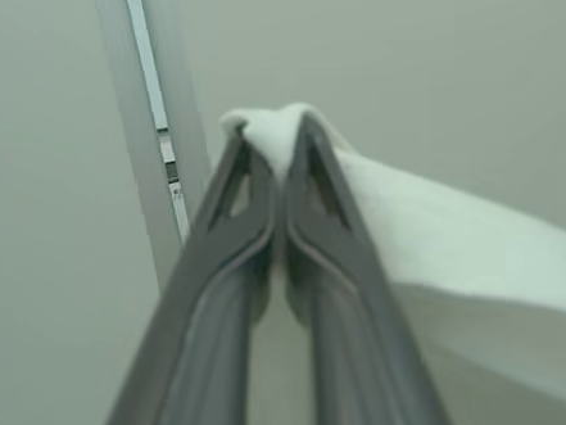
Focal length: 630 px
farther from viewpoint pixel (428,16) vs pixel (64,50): Pixel (428,16).
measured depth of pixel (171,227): 67.8 centimetres.
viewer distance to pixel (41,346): 64.6 centimetres.
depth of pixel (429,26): 74.8 centimetres.
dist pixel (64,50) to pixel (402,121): 39.5 centimetres.
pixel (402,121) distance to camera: 74.9 centimetres.
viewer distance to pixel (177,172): 67.3 centimetres.
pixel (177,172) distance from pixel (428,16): 36.0 centimetres.
